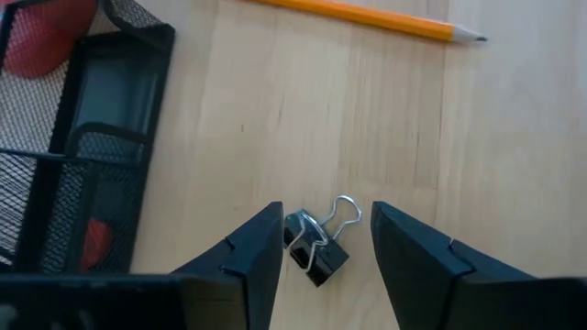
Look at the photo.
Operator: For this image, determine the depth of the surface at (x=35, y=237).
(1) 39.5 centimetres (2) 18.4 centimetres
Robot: 2
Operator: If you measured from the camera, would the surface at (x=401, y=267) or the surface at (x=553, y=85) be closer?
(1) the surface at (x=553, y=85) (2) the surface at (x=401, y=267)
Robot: 2
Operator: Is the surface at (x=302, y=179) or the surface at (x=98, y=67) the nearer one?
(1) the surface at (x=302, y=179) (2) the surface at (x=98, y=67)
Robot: 1
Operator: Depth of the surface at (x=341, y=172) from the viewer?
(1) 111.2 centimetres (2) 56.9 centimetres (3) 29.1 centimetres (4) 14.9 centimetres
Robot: 4
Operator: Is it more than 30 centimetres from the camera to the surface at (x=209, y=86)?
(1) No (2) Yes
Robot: 1
